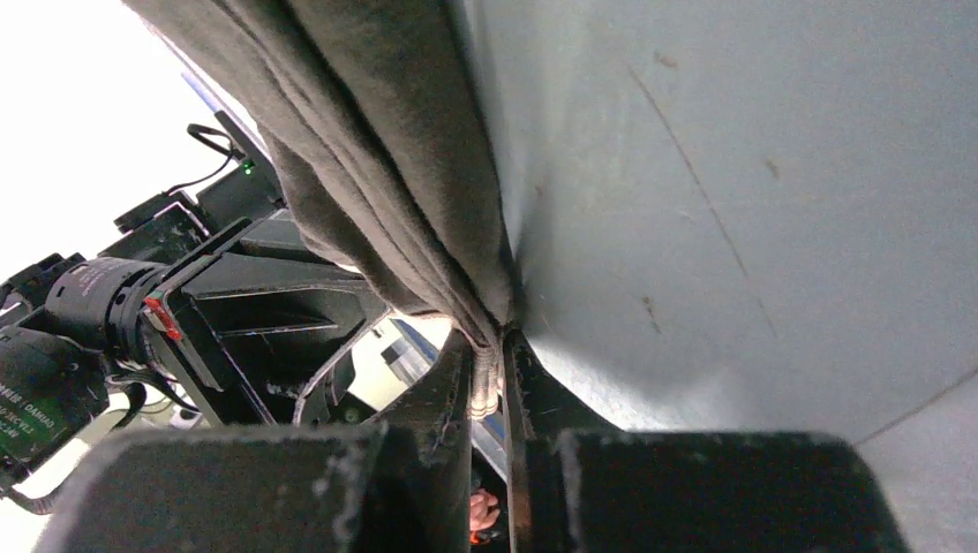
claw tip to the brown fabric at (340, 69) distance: 9 centimeters
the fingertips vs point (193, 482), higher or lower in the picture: higher
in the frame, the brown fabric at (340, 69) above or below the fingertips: above
